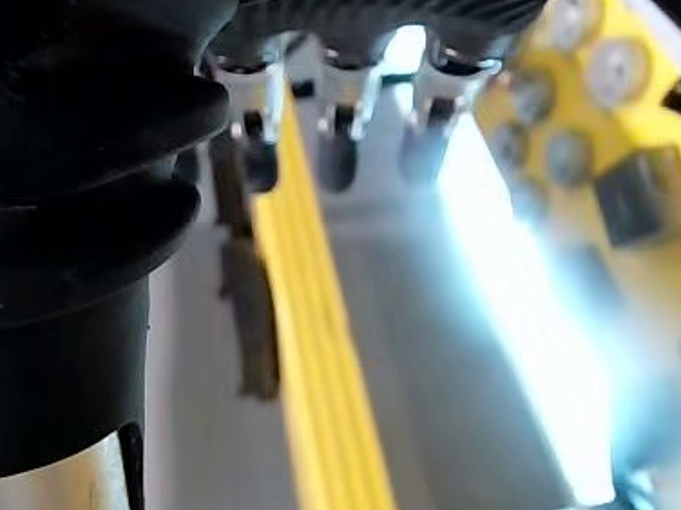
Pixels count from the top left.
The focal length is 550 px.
Is the point at <439, 103> less than 30 cm from the camera?

yes

what's the real distance the point at <46, 389> to the point at <460, 84>
Give it in cm.

About 12.7 cm.

What's the distance from my viewpoint to the point at <67, 456>? Give it in cm.

Maybe 7.2 cm.

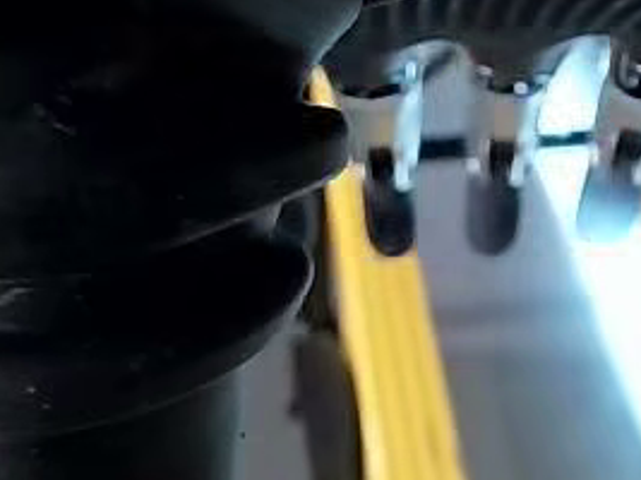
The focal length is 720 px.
Is the point at <133, 368> less than 2.7 cm from the camera?

no

what's the real distance the point at <32, 152> to the point at <51, 349>
Give it in cm.

About 1.5 cm.

What's the distance from my viewpoint to the point at <140, 445>? Give it in cm.

Maybe 6.8 cm.

